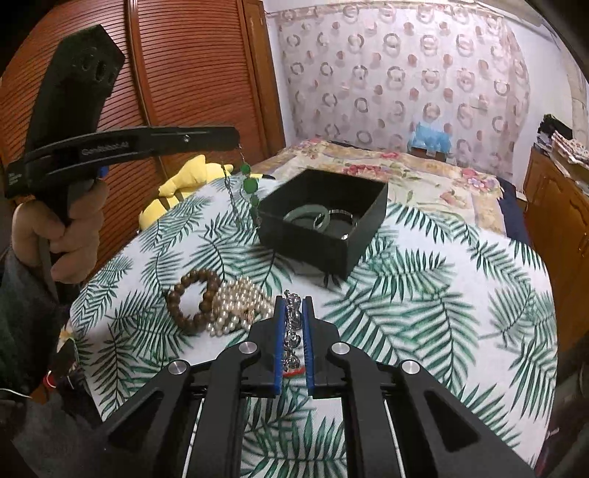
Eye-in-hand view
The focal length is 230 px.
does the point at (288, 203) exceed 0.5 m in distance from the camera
no

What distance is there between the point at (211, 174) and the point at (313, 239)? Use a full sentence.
The point at (313, 239) lies at a distance from the point at (211, 174) of about 0.668 m.

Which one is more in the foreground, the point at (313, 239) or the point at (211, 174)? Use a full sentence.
Of the point at (313, 239) and the point at (211, 174), the lower depth value goes to the point at (313, 239).

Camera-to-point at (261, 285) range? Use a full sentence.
Judging by eye, the point at (261, 285) is 0.249 m from the camera.

